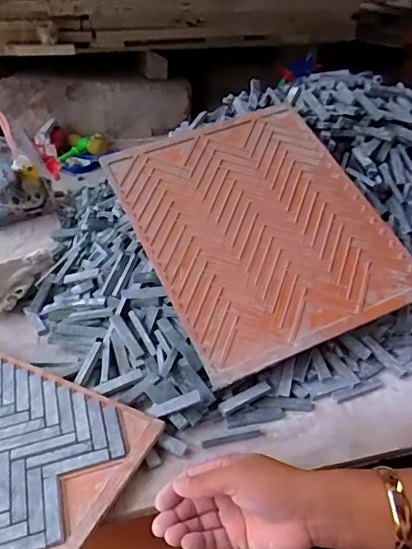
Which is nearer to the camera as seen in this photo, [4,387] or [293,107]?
[4,387]

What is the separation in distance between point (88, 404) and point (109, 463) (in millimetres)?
78

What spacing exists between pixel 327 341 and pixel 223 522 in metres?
0.258

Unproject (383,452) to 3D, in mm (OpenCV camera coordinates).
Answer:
(181, 182, 507)

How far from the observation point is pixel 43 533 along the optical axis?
42.0 cm

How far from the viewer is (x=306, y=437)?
0.519m

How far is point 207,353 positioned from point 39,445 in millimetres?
198

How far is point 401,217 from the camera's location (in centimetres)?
73.5

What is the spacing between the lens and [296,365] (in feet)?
1.899

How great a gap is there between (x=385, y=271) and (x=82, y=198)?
55.2cm

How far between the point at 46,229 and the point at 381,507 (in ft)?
2.305

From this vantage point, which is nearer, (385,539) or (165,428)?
(385,539)

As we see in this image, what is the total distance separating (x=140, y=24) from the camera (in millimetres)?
1252

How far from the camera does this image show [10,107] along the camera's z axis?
120.1cm

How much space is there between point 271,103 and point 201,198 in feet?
0.816

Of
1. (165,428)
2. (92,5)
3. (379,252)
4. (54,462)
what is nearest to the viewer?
(54,462)

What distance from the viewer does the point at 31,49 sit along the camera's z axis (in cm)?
111.9

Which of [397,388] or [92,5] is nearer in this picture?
[397,388]

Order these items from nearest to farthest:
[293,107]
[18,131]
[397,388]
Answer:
1. [397,388]
2. [293,107]
3. [18,131]

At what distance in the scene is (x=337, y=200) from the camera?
685mm

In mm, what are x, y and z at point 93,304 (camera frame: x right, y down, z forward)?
(-148, 39, 658)

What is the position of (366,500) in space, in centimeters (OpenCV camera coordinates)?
(11.5, 16.2, 35.4)

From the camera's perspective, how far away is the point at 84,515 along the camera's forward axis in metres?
0.437
